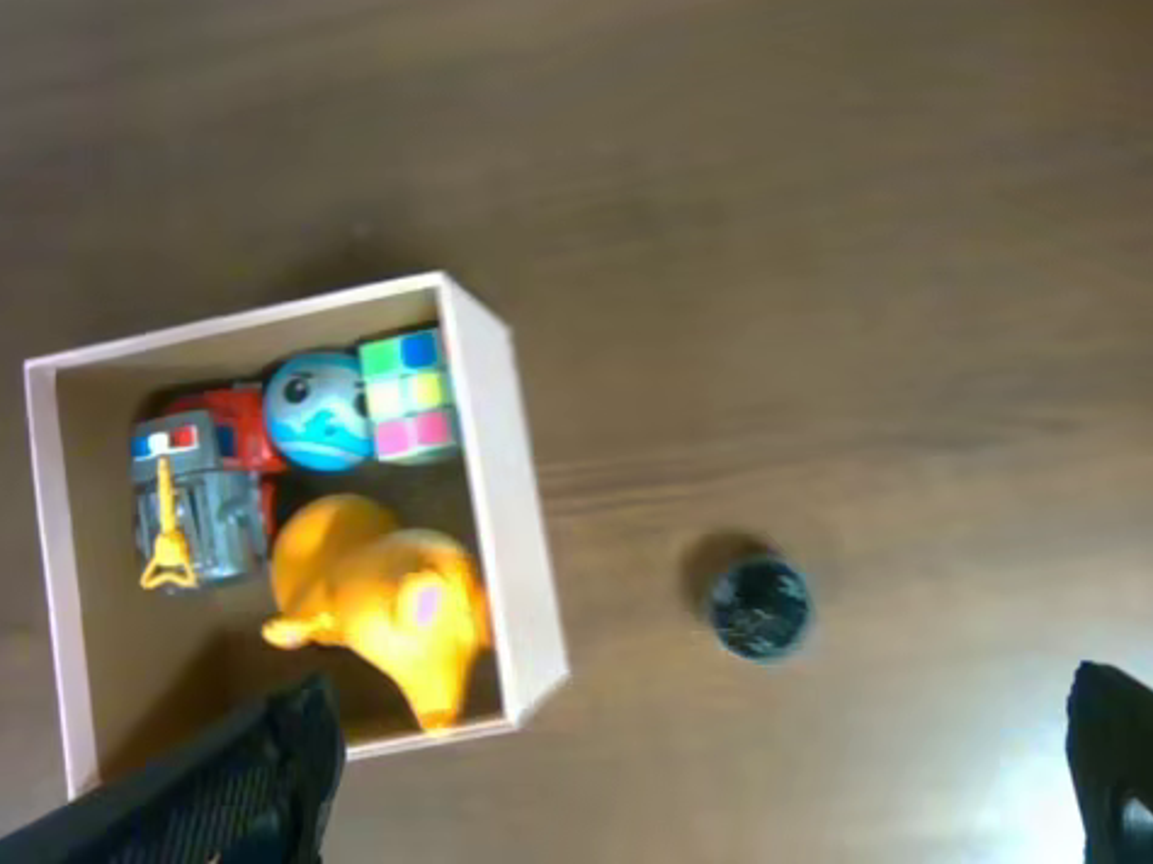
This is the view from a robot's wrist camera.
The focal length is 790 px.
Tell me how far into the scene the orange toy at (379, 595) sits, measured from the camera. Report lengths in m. 0.310
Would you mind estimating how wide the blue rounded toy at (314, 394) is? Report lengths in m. 0.047
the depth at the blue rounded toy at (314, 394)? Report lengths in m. 0.367
